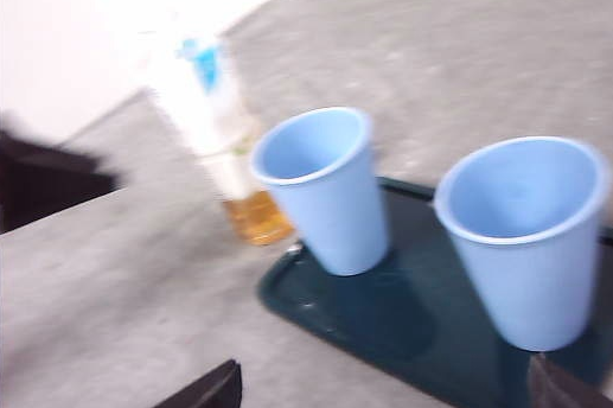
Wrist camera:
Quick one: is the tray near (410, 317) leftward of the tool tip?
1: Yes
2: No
2
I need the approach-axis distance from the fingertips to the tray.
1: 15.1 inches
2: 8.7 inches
2
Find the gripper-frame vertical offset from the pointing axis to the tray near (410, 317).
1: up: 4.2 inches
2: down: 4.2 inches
2
